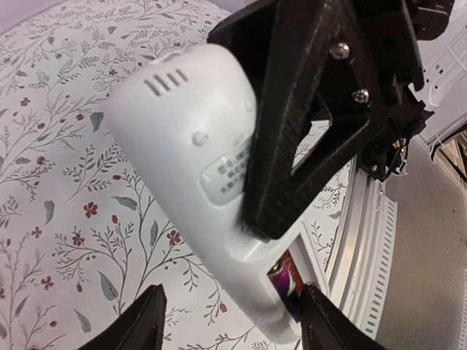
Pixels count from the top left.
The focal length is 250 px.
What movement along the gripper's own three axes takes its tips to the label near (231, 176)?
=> 0.0 cm to the left, 5.8 cm up and 0.4 cm back to get there.
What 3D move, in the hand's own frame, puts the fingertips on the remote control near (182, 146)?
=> The remote control near (182, 146) is 1.2 cm to the left, 6.8 cm up and 0.7 cm back.
